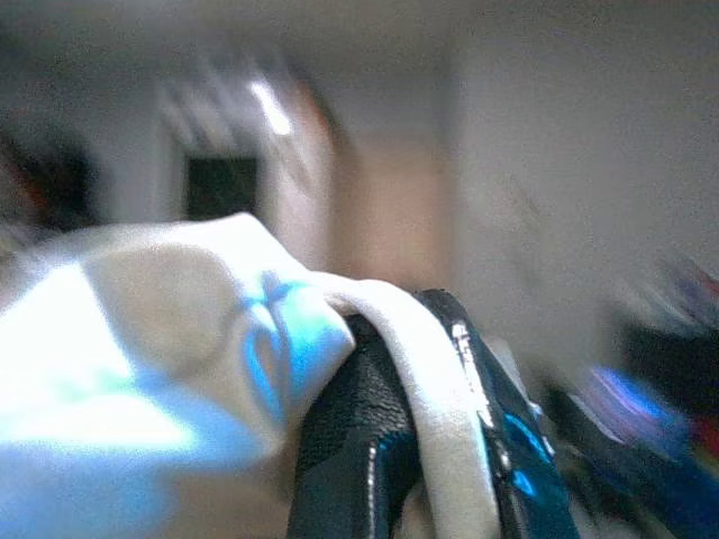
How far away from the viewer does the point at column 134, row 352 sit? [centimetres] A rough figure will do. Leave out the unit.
8
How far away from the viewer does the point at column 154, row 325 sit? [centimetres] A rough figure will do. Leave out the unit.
8
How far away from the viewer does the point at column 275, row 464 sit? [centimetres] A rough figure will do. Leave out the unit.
7
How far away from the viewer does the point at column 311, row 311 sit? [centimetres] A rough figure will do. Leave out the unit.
7
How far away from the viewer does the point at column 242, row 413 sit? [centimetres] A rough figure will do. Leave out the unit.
7
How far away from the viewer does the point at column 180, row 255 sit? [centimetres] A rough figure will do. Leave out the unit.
8
